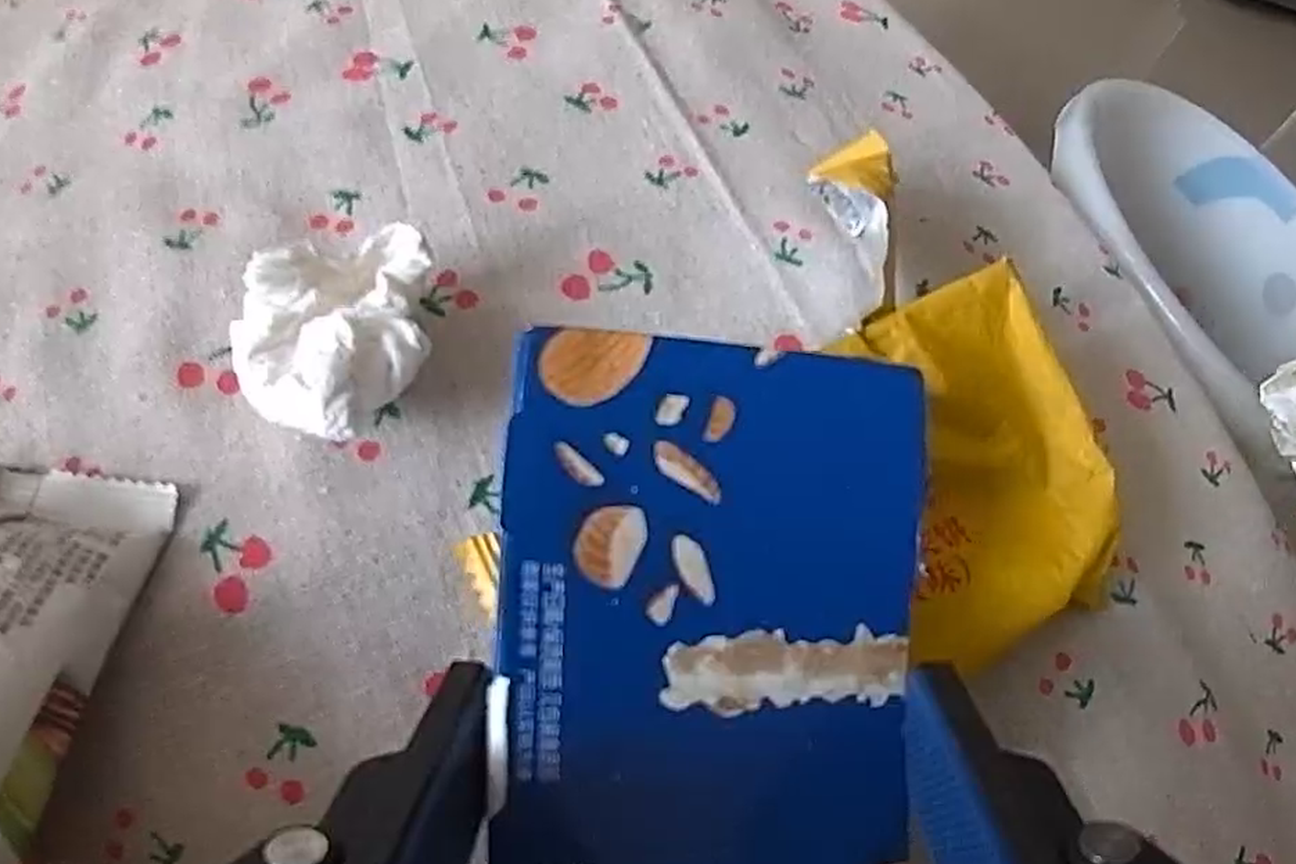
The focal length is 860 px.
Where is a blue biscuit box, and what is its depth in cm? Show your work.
Location: (714, 623)
Opposite edges: (493, 668), (905, 683)
Apparent size = sqrt((905 - 493)**2 + (683 - 668)**2) = 412 px
True size ~ 5.4 cm
Distance from the camera = focal length * true size / apparent size = 860 * 5.4 / 412 = 11.3 cm
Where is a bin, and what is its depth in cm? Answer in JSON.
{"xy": [1217, 221], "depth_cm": 34.7}
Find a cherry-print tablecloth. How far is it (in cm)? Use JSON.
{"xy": [455, 56], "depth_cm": 19.2}
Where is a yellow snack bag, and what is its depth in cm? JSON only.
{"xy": [1011, 458], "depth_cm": 15.1}
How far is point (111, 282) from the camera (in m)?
0.145
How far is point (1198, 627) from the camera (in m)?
0.177
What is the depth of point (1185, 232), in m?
0.360
